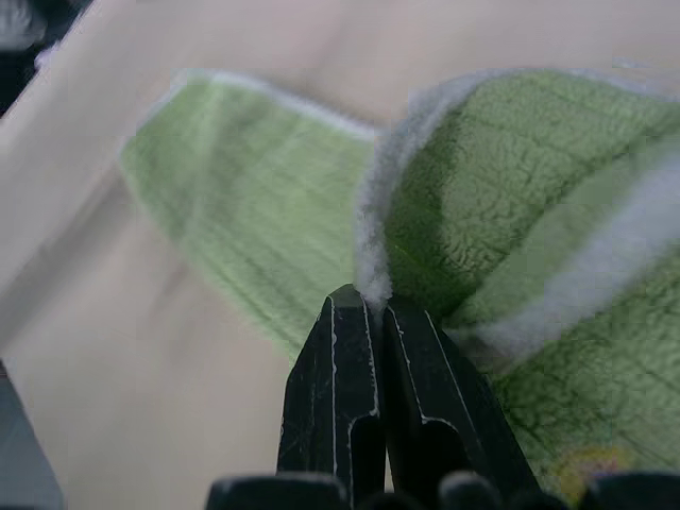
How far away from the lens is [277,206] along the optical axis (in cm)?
19.8

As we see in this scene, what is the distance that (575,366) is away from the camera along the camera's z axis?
82mm

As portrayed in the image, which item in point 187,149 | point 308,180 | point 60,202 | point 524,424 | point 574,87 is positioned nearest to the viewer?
point 524,424

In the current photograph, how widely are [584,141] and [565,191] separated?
1.3cm

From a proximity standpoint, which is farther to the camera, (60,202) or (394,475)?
(60,202)

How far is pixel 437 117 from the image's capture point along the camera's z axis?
0.368 feet

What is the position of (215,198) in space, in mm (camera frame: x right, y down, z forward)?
(-66, -31, 230)

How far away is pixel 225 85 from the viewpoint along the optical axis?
0.269 metres

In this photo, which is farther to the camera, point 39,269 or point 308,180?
point 39,269

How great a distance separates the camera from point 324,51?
0.253 meters

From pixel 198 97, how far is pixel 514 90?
23.0 cm

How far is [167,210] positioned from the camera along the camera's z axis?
0.254m

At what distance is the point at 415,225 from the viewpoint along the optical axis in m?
0.107

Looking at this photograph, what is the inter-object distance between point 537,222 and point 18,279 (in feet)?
1.235

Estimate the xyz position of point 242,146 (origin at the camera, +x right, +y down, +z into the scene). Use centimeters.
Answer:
(-5.2, -6.1, 23.6)

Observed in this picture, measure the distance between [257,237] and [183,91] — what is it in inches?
6.39

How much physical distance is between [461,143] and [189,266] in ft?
0.539

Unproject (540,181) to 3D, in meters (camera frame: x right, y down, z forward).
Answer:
(0.048, -0.017, 0.098)

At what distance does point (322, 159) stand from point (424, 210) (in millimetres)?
101

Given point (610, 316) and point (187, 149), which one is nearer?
point (610, 316)

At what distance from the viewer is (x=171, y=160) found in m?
0.270

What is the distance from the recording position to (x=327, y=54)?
0.819ft

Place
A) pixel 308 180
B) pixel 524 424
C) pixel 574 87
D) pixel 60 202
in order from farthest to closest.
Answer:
1. pixel 60 202
2. pixel 308 180
3. pixel 574 87
4. pixel 524 424
